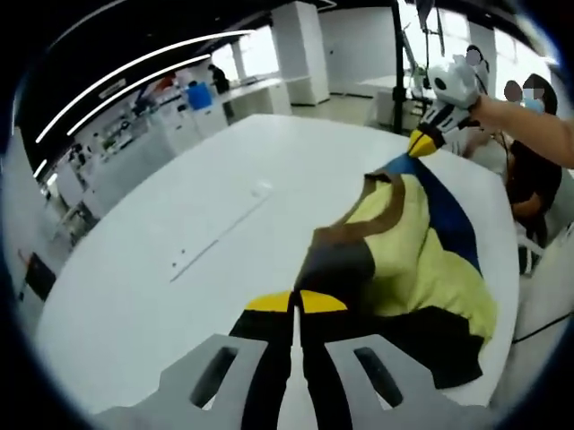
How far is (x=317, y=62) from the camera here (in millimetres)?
3158

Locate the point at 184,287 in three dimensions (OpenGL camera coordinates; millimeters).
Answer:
(-189, -130, -268)

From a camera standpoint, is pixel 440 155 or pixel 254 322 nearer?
pixel 254 322

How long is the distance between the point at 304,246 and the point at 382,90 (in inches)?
77.60

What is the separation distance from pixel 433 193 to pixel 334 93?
4.957 meters

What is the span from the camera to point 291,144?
1.897 ft

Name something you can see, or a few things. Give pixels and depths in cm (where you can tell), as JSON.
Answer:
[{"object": "large white table", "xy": [179, 232], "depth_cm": 36.6}, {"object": "seated person", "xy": [533, 175]}]

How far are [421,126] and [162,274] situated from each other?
1.754ft

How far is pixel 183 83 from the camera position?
4108 millimetres

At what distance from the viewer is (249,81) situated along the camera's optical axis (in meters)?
3.556

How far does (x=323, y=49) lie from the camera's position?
3.079 metres

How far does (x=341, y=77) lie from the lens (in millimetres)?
3704

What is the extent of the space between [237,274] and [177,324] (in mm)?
138

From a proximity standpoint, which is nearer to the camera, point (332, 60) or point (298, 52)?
point (298, 52)

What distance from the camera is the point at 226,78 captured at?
11.354ft

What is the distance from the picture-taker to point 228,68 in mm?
4157

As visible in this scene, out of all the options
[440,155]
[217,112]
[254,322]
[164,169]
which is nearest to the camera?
[254,322]

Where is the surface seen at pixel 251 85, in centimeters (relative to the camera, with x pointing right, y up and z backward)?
(-81.6, 240.3, -299.3)
